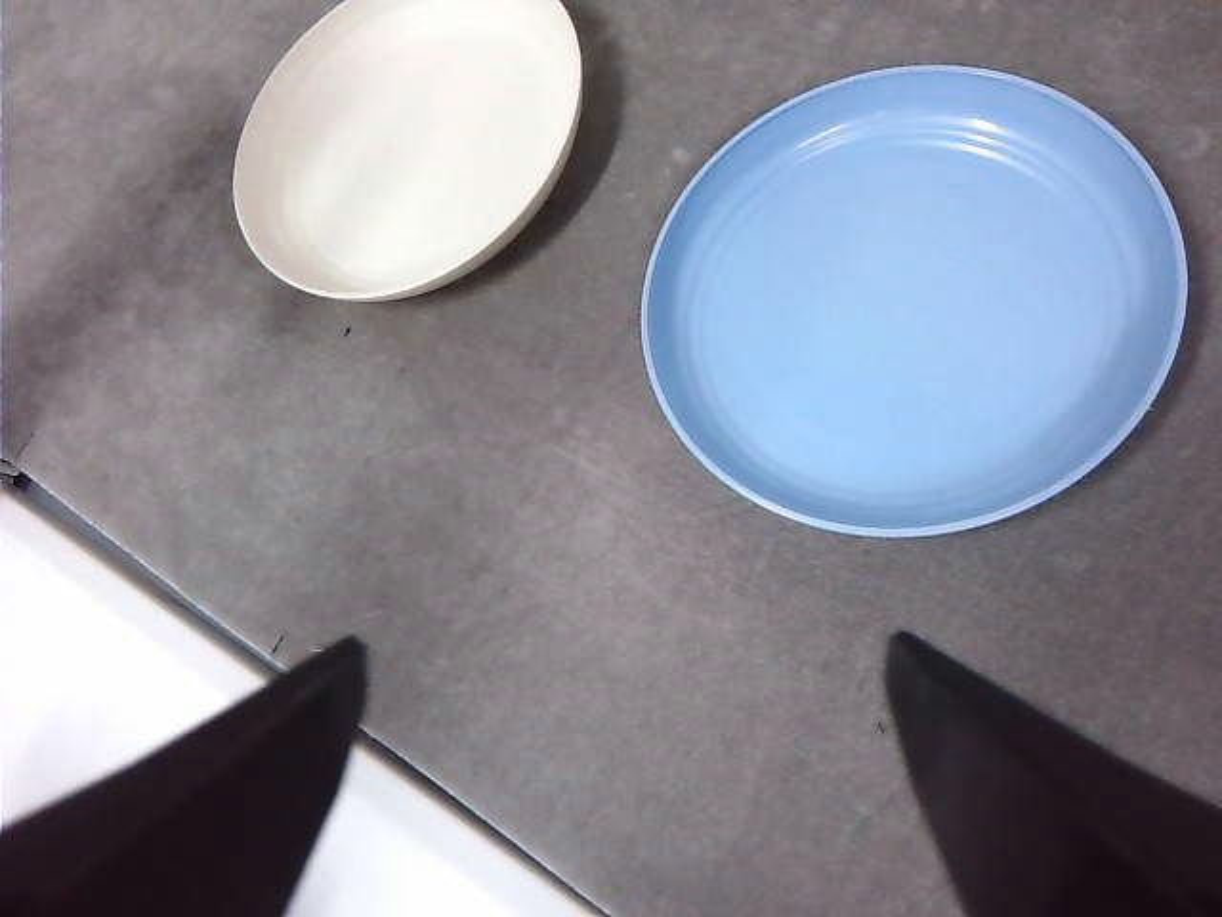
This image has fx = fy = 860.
The span of the blue plate at (x=917, y=295) from edge to edge is 0.201 metres.
In camera coordinates, the blue plate at (x=917, y=295) has a depth of 0.353 metres.
